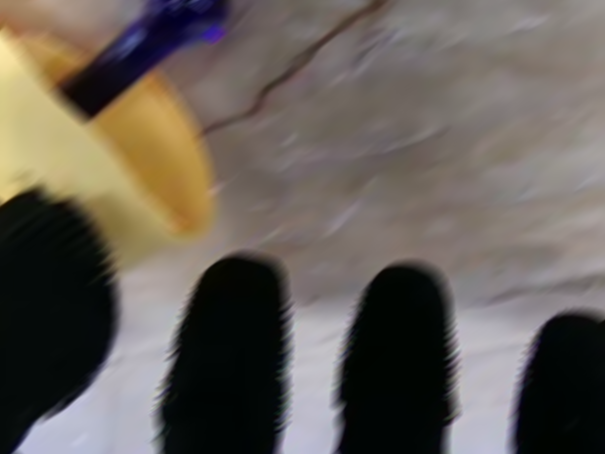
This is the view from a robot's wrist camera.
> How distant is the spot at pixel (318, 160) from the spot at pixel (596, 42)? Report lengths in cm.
5.1 cm
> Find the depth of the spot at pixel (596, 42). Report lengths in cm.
10.1 cm
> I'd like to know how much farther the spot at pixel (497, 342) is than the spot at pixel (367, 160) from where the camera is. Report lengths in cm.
8.3 cm
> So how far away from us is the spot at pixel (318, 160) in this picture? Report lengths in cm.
13.6 cm
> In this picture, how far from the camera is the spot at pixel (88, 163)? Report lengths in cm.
10.4 cm
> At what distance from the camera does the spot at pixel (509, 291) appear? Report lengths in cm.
18.3 cm
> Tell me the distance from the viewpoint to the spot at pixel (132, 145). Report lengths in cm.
11.2 cm
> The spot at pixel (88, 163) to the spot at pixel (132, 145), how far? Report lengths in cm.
1.0 cm
